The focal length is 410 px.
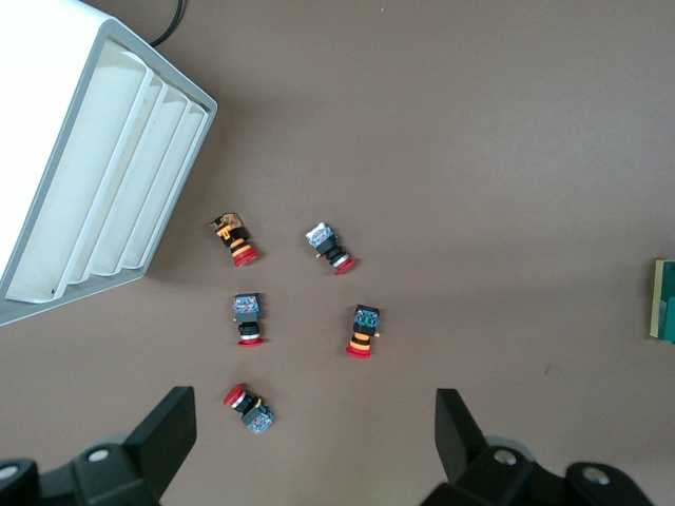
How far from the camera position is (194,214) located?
618mm

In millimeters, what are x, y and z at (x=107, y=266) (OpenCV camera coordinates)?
(-301, 11, 522)

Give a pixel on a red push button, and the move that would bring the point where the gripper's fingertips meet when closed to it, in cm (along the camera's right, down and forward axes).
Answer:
(249, 406), offset (-13.3, 17.1, 47.4)

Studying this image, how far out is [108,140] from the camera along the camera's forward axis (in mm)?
390

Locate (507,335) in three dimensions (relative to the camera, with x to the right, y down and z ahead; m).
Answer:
(0.263, 0.123, 0.641)

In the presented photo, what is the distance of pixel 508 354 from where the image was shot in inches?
25.38

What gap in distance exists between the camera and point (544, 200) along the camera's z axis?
615 mm

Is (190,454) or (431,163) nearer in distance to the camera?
(431,163)

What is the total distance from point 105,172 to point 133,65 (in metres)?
0.11

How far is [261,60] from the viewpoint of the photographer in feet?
1.94

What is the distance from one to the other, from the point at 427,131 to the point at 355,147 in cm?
10.8

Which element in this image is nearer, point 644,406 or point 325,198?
point 325,198

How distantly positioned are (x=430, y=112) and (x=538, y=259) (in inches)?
10.96

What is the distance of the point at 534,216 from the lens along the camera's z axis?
2.029 feet

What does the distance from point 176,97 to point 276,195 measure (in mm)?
189

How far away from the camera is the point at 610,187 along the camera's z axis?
24.13 inches

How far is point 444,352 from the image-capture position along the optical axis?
64.4 centimetres
